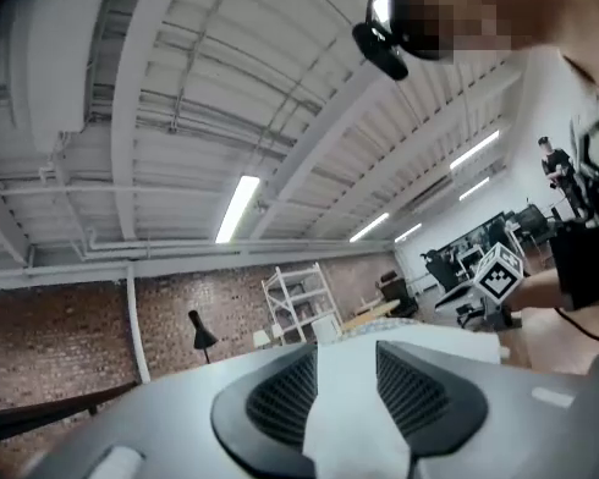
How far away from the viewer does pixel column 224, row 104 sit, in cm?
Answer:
Roughly 159 centimetres.
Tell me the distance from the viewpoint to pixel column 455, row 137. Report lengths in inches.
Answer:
The depth is 107 inches.
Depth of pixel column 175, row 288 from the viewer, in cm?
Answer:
Its depth is about 263 centimetres.
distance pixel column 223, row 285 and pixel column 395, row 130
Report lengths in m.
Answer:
Best guess: 3.75 metres.
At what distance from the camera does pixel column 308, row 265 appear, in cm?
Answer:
Close to 439 centimetres.
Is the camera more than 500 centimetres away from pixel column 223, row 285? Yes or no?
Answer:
No
